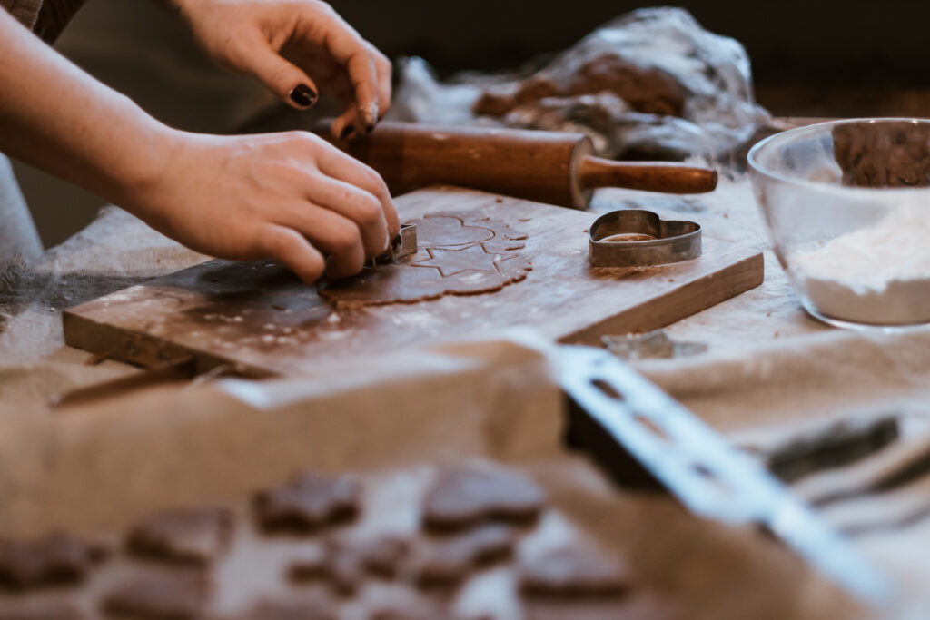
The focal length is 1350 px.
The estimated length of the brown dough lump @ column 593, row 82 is 18.4 centimeters.
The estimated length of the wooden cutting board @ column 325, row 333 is 40.1 centimeters.
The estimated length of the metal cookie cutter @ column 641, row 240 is 6.9 centimeters.
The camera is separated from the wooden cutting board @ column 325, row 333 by 74.7 centimeters.
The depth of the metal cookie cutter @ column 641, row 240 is 84.6 centimeters.
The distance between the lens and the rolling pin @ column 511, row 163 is 99.1 centimeters.
